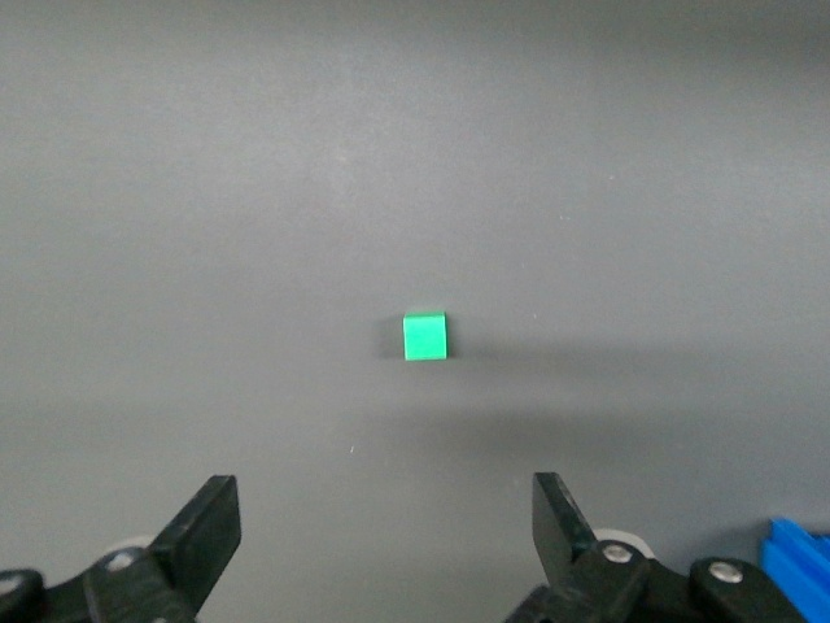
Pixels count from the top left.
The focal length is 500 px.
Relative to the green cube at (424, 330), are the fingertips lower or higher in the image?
lower
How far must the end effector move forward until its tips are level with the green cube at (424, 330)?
10.6 inches
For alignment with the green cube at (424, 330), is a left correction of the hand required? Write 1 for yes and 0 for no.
0
